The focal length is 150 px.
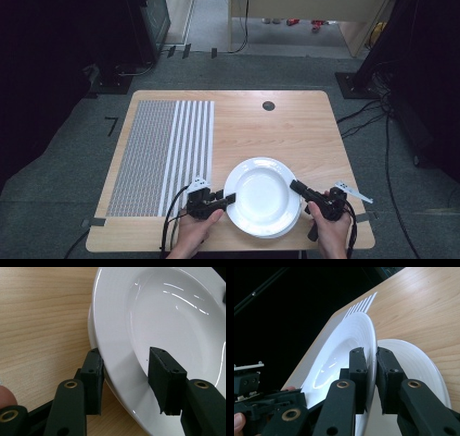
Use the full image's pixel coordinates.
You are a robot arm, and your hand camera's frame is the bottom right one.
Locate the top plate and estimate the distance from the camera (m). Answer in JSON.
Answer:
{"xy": [342, 354], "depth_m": 0.216}

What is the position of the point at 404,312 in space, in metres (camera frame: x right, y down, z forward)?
(0.116, -0.079, 0.301)

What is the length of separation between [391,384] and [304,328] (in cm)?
139.9

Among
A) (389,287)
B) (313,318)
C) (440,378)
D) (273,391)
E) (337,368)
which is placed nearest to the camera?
(440,378)

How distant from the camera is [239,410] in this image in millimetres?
227

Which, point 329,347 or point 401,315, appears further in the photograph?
point 401,315

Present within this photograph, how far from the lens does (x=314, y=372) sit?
25.4 cm

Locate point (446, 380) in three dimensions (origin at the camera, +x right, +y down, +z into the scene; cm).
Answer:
(10.7, 3.1, 15.6)

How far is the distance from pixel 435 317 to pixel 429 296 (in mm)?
68

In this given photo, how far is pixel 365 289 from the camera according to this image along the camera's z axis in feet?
4.897

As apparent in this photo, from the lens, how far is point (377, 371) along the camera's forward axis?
3.50 inches

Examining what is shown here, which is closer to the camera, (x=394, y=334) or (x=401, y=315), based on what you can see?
(x=394, y=334)

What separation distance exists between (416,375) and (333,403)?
0.106m

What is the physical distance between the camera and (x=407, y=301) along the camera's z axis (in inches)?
12.63

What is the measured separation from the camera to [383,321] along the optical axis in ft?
1.120

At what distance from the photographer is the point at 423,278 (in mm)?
332

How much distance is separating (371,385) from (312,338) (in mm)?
1395

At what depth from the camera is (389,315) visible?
1.123 ft
